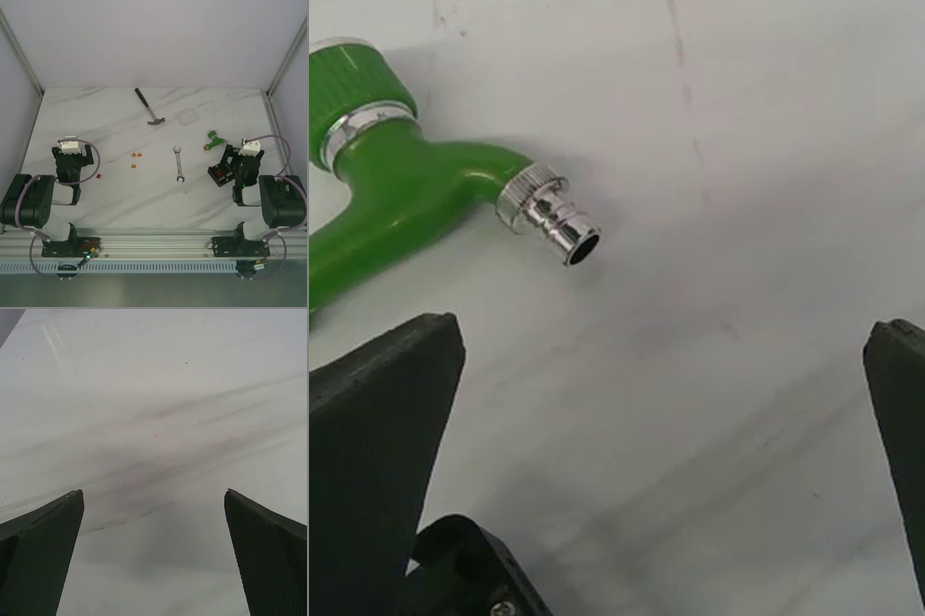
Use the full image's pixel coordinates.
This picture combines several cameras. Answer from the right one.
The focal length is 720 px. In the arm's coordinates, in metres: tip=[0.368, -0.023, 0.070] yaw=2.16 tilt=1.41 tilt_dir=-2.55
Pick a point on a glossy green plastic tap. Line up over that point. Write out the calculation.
Glossy green plastic tap: pixel (389, 216)
Spot straight below the gripper: (656, 421)
Gap right in the picture ≈ -0.078 m
Gap up in the picture ≈ 0.053 m
Picture right, in the arm's axes = (cos(yaw), sin(yaw)) = (cos(2.16), sin(2.16)) = (-0.556, 0.831)
Picture up, in the arm's axes = (-sin(yaw), cos(yaw)) = (-0.831, -0.556)
Move = gap right · picture right + gap up · picture up = -0.078 · (-0.556, 0.831) + 0.053 · (-0.831, -0.556) = (-0.001, -0.094) m
Target = tip + move = (0.368, -0.023) + (-0.001, -0.094) = (0.367, -0.117) m
Length of the move = √((-0.001)² + (-0.094)²) = 0.094 m
Already lined up (within 0.02 m)? 0.094 ≥ 0.02, so no
